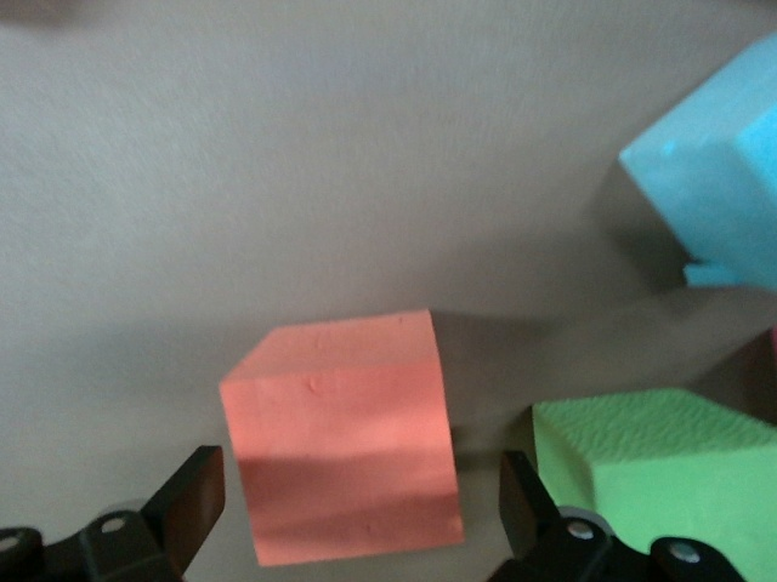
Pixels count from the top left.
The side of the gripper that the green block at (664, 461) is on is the right.
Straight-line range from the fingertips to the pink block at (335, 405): 5cm.
